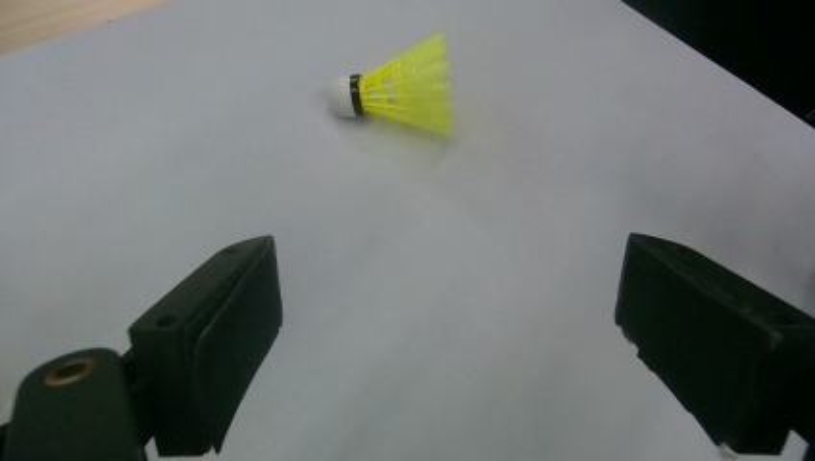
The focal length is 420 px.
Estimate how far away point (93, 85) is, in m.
0.256
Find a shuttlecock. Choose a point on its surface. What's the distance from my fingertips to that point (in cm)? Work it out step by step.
Where the fingertips would meet: pixel (446, 254), depth ≈ 11.2 cm
Shuttlecock: pixel (404, 89), depth ≈ 25.7 cm
Ahead = object depth - fingertip depth = 25.7 - 11.2 = 14.5 cm
Right of the fingertips ≈ -1.2 cm
Down from the fingertips ≈ -9.4 cm
Total distance = √(ahead² + right² + down²) = √(14.5² + (-1.2)² + (-9.4)²) = 17.3 cm
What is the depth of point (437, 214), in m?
0.260
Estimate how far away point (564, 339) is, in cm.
23.7
